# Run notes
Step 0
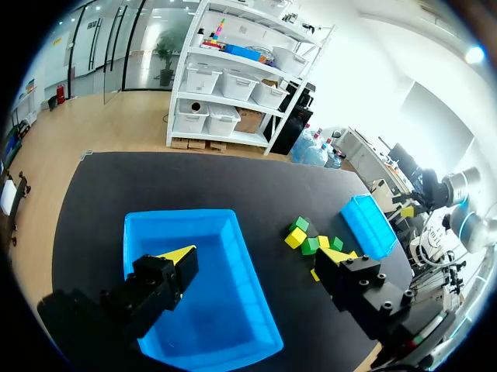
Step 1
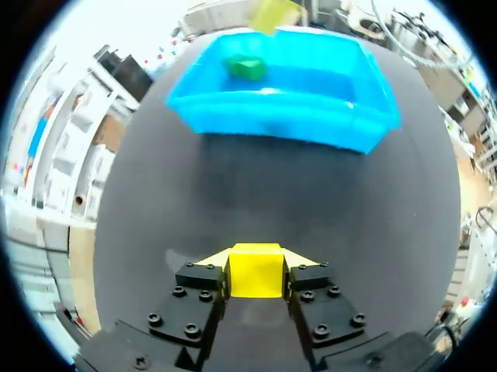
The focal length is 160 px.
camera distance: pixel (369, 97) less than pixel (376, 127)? No.
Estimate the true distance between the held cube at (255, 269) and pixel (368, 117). Approx. 144 mm.
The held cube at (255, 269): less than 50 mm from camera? No.
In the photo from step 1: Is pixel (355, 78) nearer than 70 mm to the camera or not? No.
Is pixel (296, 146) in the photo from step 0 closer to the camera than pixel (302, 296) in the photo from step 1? No.
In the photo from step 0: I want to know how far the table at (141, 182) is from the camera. Approx. 284 mm.
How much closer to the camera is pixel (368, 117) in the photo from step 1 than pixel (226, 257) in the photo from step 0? 161 mm.
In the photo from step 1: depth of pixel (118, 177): Approx. 220 mm.
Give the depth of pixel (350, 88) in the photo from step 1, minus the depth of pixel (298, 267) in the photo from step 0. -121 mm.
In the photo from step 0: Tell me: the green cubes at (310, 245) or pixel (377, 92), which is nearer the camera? The green cubes at (310, 245).
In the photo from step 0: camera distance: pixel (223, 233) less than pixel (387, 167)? Yes.
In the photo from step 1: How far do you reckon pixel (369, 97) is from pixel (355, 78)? Approx. 74 mm.
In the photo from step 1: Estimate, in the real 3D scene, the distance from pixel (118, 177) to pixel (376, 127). Approx. 377 mm.
